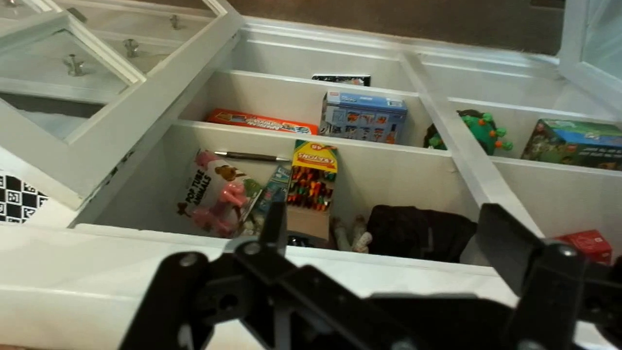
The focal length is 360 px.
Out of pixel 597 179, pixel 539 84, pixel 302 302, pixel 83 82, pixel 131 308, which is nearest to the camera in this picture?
pixel 302 302

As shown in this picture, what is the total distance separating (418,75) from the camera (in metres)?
0.946

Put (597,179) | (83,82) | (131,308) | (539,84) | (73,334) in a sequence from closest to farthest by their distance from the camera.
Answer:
(131,308) → (73,334) → (83,82) → (597,179) → (539,84)

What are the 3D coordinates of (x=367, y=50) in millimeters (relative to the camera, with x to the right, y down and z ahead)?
(170, -401, 1135)

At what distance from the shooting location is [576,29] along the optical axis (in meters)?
1.035

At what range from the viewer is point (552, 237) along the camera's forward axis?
74.9 centimetres

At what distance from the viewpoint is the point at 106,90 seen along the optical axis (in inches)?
21.64

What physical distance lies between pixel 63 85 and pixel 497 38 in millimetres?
1258

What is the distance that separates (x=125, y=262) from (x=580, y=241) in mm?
807

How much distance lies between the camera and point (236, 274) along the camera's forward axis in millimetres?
112

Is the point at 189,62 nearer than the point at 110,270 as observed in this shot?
No

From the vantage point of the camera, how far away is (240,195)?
655 millimetres

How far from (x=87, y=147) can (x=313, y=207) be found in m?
0.316

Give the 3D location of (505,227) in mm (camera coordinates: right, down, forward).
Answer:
(73, 20, 137)

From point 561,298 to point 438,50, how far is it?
3.999 ft

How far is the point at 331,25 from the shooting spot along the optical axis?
120.7 centimetres

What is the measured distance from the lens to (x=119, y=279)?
29.2 cm

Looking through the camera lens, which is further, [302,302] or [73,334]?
[73,334]

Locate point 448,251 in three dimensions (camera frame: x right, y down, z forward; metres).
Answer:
(0.242, 0.135, 0.641)

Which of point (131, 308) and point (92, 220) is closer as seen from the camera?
point (131, 308)

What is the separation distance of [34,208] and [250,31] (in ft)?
2.636

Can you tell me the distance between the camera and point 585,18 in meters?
1.008

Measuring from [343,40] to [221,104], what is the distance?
0.478m
